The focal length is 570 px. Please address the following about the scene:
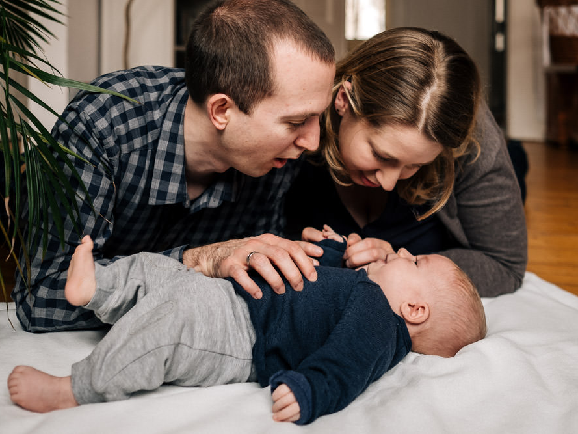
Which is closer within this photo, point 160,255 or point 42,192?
point 42,192

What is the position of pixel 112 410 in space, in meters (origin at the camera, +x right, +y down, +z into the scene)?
(-0.27, 0.30, 0.89)

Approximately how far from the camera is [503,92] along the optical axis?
5867mm

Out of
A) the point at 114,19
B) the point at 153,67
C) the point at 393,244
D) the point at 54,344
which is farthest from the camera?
the point at 114,19

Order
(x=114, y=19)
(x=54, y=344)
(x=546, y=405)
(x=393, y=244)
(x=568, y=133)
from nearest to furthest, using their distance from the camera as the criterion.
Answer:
(x=546, y=405), (x=54, y=344), (x=393, y=244), (x=114, y=19), (x=568, y=133)

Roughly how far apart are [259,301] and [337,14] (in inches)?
120

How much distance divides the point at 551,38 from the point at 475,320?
4.10 metres

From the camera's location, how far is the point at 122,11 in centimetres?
269

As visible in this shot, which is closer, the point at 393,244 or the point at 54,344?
the point at 54,344

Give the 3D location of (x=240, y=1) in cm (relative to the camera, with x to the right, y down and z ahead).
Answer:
(-10, -45, 121)

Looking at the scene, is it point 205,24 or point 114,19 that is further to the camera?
point 114,19

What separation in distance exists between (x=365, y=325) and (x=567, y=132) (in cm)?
513

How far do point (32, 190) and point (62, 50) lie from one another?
1467mm

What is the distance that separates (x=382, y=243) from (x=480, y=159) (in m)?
0.36

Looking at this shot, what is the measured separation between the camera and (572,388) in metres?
1.01

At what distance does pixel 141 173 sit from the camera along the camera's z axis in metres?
1.24

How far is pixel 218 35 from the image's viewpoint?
1.18m

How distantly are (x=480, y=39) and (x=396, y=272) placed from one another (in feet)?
17.0

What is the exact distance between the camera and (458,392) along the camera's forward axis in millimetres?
985

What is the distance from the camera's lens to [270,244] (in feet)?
3.70

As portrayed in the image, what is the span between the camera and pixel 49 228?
112 centimetres

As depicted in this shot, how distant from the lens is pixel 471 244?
64.3 inches

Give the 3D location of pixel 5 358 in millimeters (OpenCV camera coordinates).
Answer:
(-517, 259, 1056)
